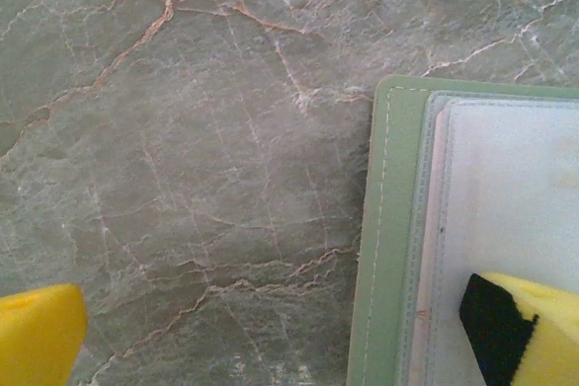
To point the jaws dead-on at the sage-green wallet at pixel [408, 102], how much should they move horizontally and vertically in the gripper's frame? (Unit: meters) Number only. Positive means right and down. 0.036, -0.038
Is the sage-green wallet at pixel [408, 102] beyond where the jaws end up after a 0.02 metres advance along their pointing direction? Yes.
